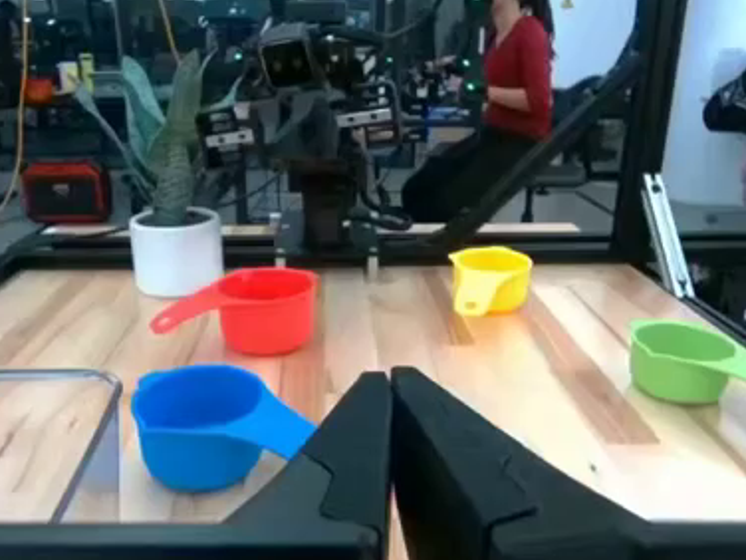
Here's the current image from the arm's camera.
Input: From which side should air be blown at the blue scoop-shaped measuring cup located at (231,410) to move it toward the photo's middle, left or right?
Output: left
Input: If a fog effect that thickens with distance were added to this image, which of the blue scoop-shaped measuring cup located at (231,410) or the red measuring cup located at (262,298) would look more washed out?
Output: the red measuring cup
